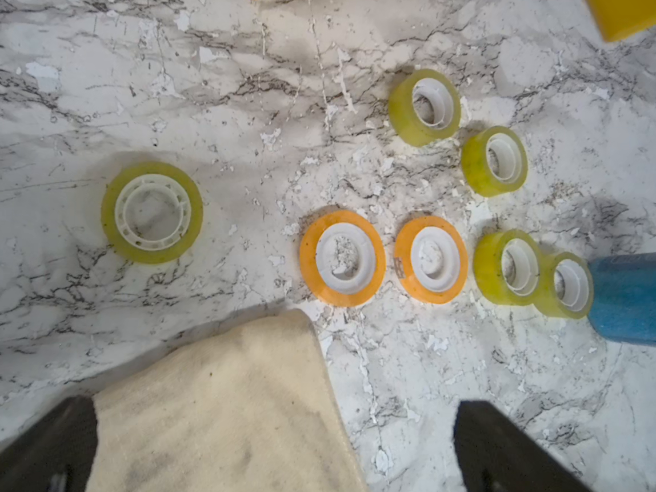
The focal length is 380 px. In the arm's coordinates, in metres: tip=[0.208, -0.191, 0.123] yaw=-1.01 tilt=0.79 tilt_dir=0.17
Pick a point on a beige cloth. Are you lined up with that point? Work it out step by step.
Beige cloth: pixel (225, 451)
Spot straight below the gripper: (199, 361)
Gap right in the picture ≈ 0.015 m
Gap up in the picture ≈ -0.041 m
Picture right, in the arm's axes = (cos(yaw), sin(yaw)) = (cos(-1.01), sin(-1.01)) = (0.532, -0.847)
Picture up, in the arm's axes = (-sin(yaw), cos(yaw)) = (0.847, 0.532)
Move = gap right × picture right + gap up × picture up = 0.015 × (0.532, -0.847) + (-0.041) × (0.847, 0.532) = (-0.027, -0.035) m
New position = tip + move = (0.208, -0.191) + (-0.027, -0.035) = (0.181, -0.226) m
Distance to move = √((-0.027)² + (-0.035)²) = 0.044 m
Lined up (within 0.02 m)? 0.044 ≥ 0.02, so no
